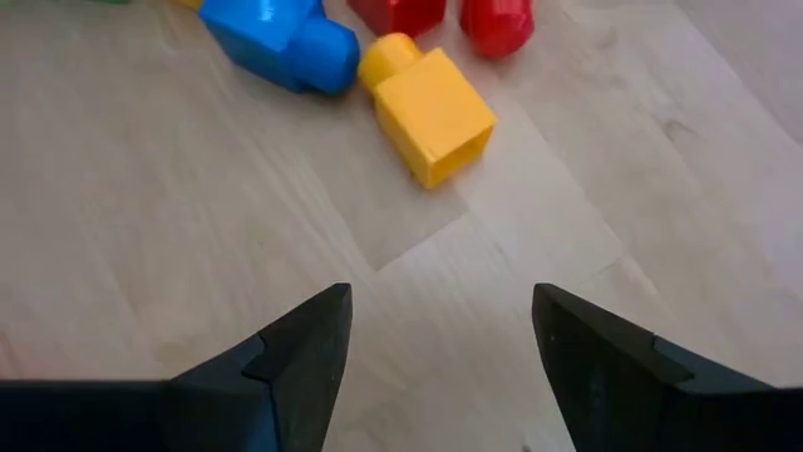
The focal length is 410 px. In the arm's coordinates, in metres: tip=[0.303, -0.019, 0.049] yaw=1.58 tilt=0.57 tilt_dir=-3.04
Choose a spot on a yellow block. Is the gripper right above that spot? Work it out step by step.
Yellow block: pixel (436, 117)
Where the gripper would land: (438, 304)
Offset right in the picture: about -0.001 m
Offset up in the picture: about 0.066 m
Picture right, in the arm's axes = (cos(yaw), sin(yaw)) = (cos(1.58), sin(1.58)) = (-0.009, 1.000)
Picture up, in the arm's axes = (-sin(yaw), cos(yaw)) = (-1.000, -0.009)
Move = offset right * picture right + offset up * picture up = -0.001 * (-0.009, 1.000) + 0.066 * (-1.000, -0.009) = (-0.066, -0.002) m
Goal = tip + move = (0.303, -0.019) + (-0.066, -0.002) = (0.237, -0.021) m
Length of the move = sqrt((-0.066)^2 + (-0.002)^2) = 0.066 m
Lined up (within 0.02 m)? 0.066 >= 0.02, so no
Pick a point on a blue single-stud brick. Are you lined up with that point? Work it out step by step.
Blue single-stud brick: pixel (277, 35)
Where the gripper would land: (438, 304)
Offset right in the picture: about -0.061 m
Offset up in the picture: about 0.101 m
Picture right, in the arm's axes = (cos(yaw), sin(yaw)) = (cos(1.58), sin(1.58)) = (-0.009, 1.000)
Picture up, in the arm's axes = (-sin(yaw), cos(yaw)) = (-1.000, -0.009)
Move = offset right * picture right + offset up * picture up = -0.061 * (-0.009, 1.000) + 0.101 * (-1.000, -0.009) = (-0.100, -0.062) m
Goal = tip + move = (0.303, -0.019) + (-0.100, -0.062) = (0.203, -0.081) m
Length of the move = sqrt((-0.100)^2 + (-0.062)^2) = 0.118 m
Lined up (within 0.02 m)? 0.118 >= 0.02, so no
